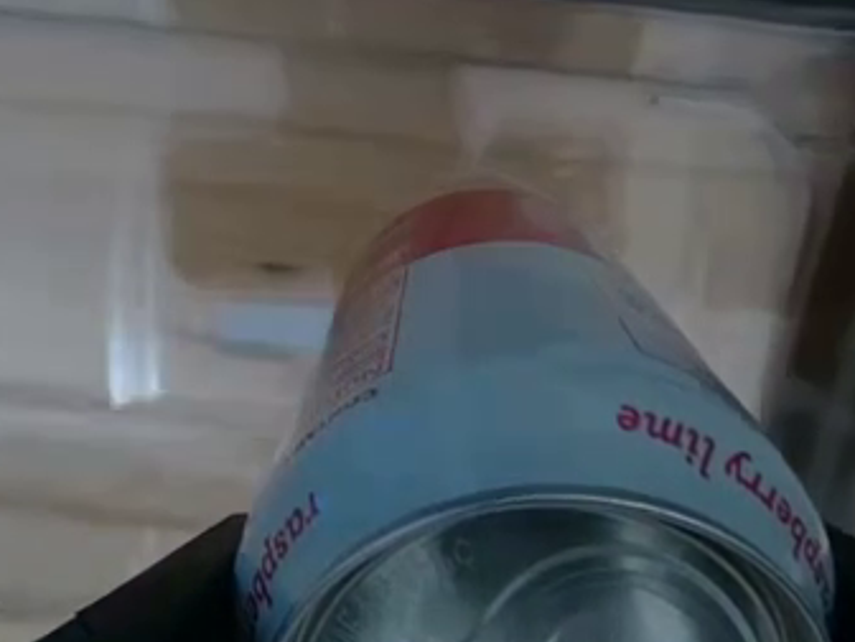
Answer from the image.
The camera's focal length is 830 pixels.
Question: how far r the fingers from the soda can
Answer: ~3.3 cm

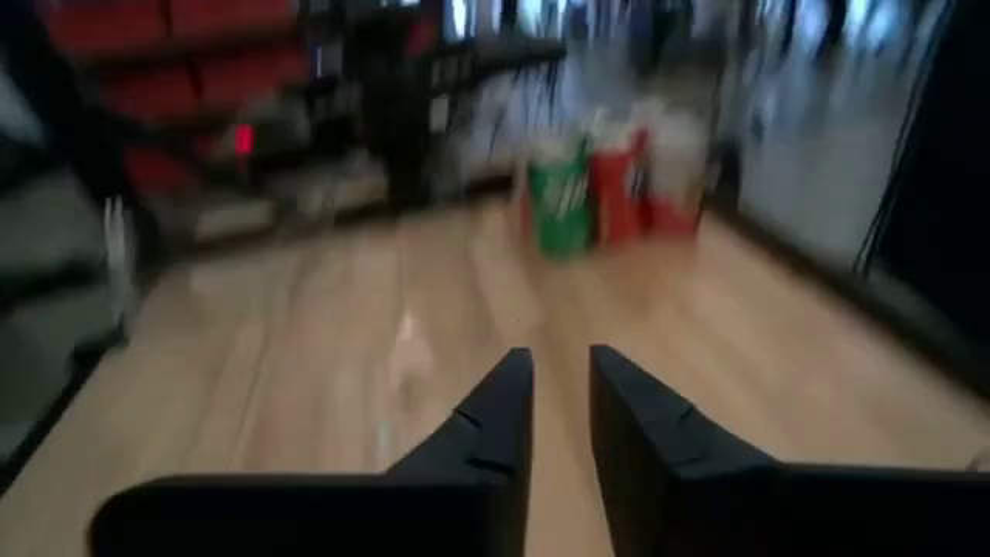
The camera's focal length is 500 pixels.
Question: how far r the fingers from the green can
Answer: ~42.7 cm

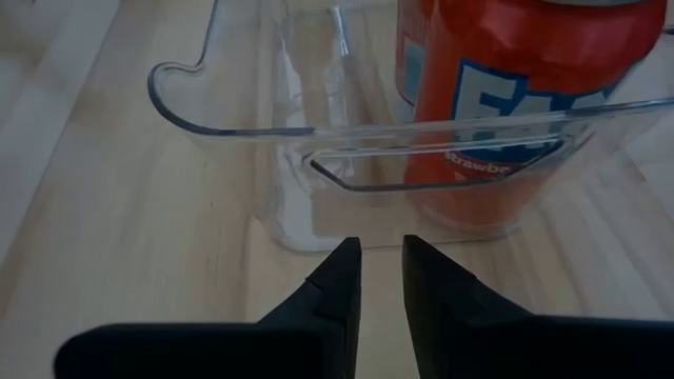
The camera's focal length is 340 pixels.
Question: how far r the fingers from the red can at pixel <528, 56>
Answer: ~7.4 cm

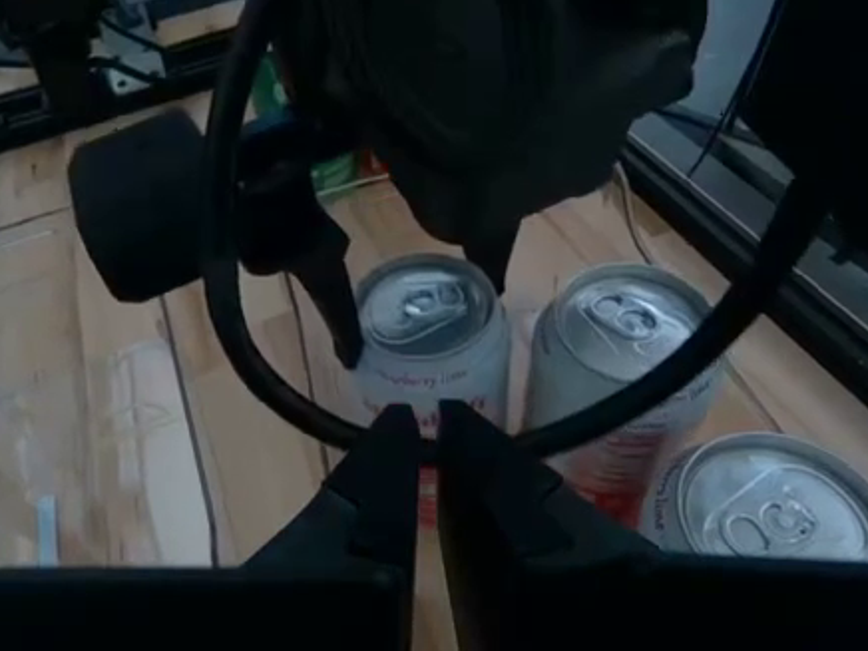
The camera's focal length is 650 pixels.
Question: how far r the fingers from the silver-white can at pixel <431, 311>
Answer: ~13.1 cm

